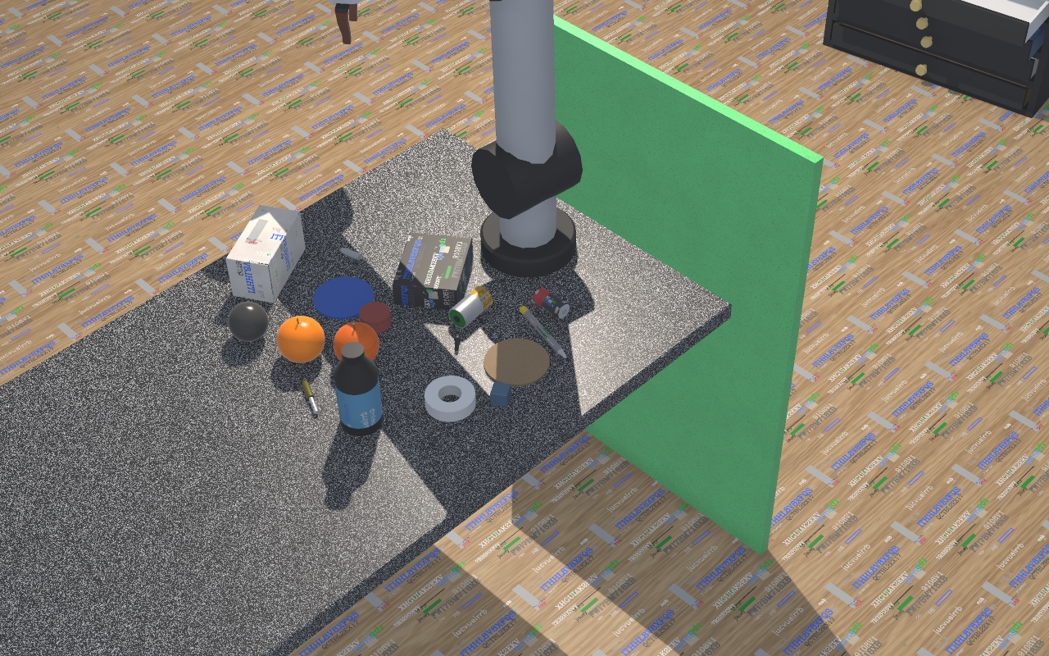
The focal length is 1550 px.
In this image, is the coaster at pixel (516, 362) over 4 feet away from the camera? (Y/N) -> Y
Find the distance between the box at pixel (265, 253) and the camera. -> 7.3 feet
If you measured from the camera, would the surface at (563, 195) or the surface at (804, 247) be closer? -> The surface at (804, 247)
